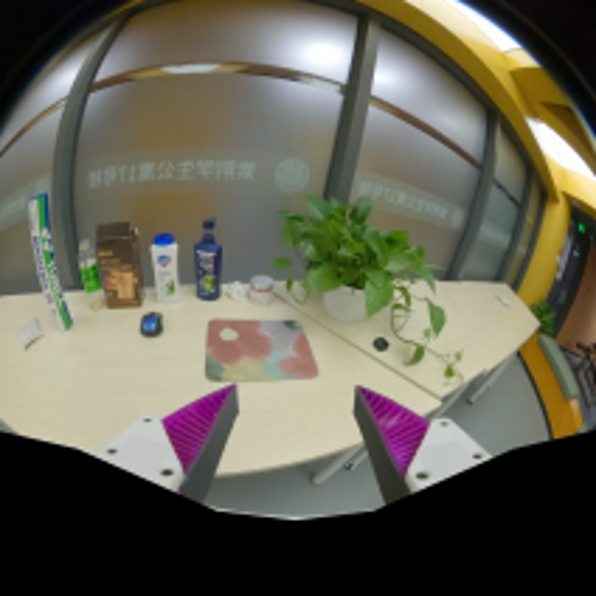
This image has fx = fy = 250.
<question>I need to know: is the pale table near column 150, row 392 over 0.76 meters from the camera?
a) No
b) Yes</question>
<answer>a)</answer>
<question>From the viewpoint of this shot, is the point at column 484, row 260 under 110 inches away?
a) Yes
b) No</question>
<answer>a)</answer>
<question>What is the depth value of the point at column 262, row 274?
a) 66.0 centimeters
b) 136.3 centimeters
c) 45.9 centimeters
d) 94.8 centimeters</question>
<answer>d)</answer>
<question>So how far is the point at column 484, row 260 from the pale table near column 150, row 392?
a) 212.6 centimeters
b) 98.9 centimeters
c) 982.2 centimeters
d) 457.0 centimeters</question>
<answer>a)</answer>
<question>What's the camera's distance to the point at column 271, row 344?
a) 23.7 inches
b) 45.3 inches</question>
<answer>a)</answer>
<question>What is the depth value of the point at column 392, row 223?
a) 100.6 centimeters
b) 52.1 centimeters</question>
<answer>a)</answer>
